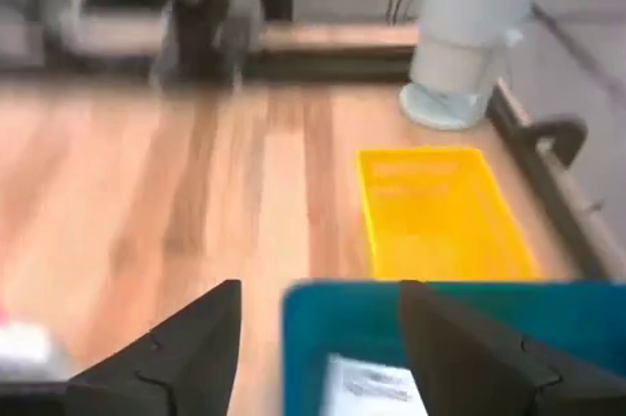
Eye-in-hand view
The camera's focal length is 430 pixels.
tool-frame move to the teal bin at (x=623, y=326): 22.9 centimeters to the right, 11.7 centimeters down, 15.9 centimeters forward
